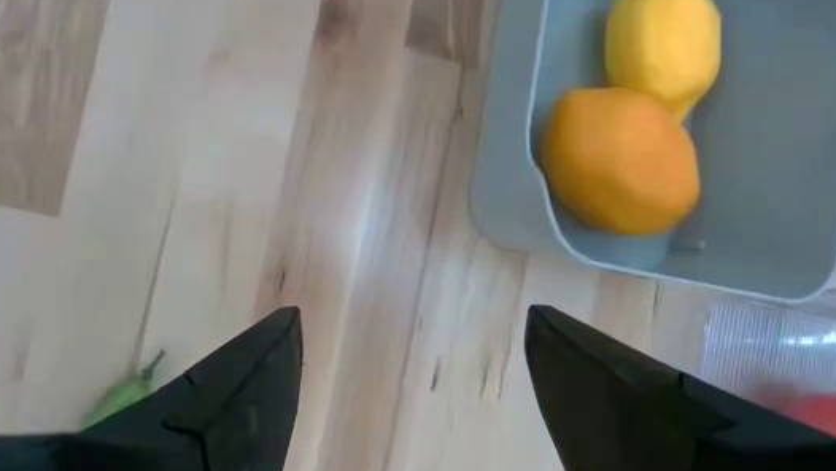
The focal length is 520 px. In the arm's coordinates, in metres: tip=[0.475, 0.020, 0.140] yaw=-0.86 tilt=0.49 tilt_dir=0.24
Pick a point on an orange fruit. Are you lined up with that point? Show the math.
Orange fruit: pixel (619, 158)
Spot straight below the gripper: (319, 300)
Error right in the picture ≈ 0.119 m
Error up in the picture ≈ 0.061 m
Picture right, in the arm's axes = (cos(yaw), sin(yaw)) = (cos(-0.86), sin(-0.86)) = (0.652, -0.758)
Picture up, in the arm's axes = (-sin(yaw), cos(yaw)) = (0.758, 0.652)
Move = error right · picture right + error up · picture up = 0.119 · (0.652, -0.758) + 0.061 · (0.758, 0.652) = (0.124, -0.050) m
Target = tip + move = (0.475, 0.020) + (0.124, -0.050) = (0.599, -0.030) m
Distance to move = √(0.124² + (-0.050)²) = 0.134 m
Lined up (within 0.02 m)? 0.134 ≥ 0.02, so no
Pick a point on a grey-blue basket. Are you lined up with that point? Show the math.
Grey-blue basket: pixel (743, 193)
Spot straight below the gripper: (319, 300)
Error right in the picture ≈ 0.203 m
Error up in the picture ≈ 0.052 m
Picture right, in the arm's axes = (cos(yaw), sin(yaw)) = (cos(-0.86), sin(-0.86)) = (0.652, -0.758)
Picture up, in the arm's axes = (-sin(yaw), cos(yaw)) = (0.758, 0.652)
Move = error right · picture right + error up · picture up = 0.203 · (0.652, -0.758) + 0.052 · (0.758, 0.652) = (0.172, -0.120) m
Target = tip + move = (0.475, 0.020) + (0.172, -0.120) = (0.647, -0.100) m
Distance to move = √(0.172² + (-0.120)²) = 0.210 m
Lined up (within 0.02 m)? 0.210 ≥ 0.02, so no
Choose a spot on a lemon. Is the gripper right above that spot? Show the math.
Lemon: pixel (663, 26)
Spot straight below the gripper: (319, 300)
Error right in the picture ≈ 0.149 m
Error up in the picture ≈ 0.126 m
Picture right, in the arm's axes = (cos(yaw), sin(yaw)) = (cos(-0.86), sin(-0.86)) = (0.652, -0.758)
Picture up, in the arm's axes = (-sin(yaw), cos(yaw)) = (0.758, 0.652)
Move = error right · picture right + error up · picture up = 0.149 · (0.652, -0.758) + 0.126 · (0.758, 0.652) = (0.193, -0.031) m
Target = tip + move = (0.475, 0.020) + (0.193, -0.031) = (0.668, -0.011) m
Distance to move = √(0.193² + (-0.031)²) = 0.195 m
Lined up (within 0.02 m)? 0.195 ≥ 0.02, so no
